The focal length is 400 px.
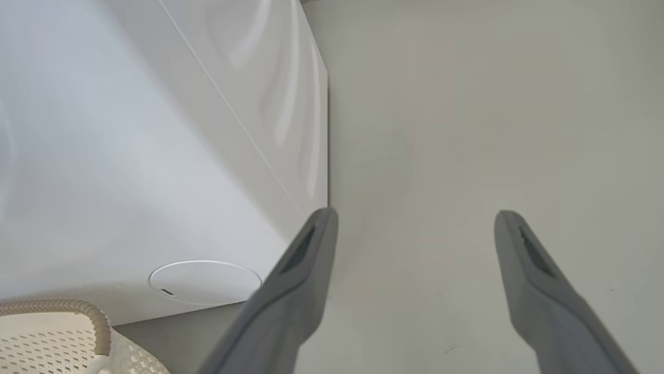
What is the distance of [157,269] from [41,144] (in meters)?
0.162

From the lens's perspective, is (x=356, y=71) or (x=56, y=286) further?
(x=356, y=71)

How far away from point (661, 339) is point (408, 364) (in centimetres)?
22.6

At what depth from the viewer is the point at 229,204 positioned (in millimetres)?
326

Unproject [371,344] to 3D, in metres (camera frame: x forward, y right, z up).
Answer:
(0.401, 0.041, -0.156)

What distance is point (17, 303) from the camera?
16.51 inches

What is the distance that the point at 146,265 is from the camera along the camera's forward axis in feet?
1.301

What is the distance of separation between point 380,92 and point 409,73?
0.066 meters

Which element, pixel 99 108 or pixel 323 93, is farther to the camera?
pixel 323 93

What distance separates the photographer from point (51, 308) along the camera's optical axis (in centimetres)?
40.2

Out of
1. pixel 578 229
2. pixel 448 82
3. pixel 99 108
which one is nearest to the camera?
pixel 99 108

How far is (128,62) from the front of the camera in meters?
0.229

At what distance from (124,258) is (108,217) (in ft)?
0.204

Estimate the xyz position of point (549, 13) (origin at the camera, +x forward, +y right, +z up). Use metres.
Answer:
(0.641, 0.396, 0.318)

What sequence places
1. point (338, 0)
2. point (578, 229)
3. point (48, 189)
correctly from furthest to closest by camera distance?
point (338, 0), point (578, 229), point (48, 189)

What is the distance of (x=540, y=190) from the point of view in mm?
431

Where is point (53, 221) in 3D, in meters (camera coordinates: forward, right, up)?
(0.340, -0.210, -0.025)

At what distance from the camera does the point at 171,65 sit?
25.2 centimetres

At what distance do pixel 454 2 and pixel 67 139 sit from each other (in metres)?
0.731

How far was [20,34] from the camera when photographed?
8.57 inches

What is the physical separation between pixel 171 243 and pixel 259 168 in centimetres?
10.0

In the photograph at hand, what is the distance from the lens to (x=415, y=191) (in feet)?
1.629

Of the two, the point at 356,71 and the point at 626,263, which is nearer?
the point at 626,263
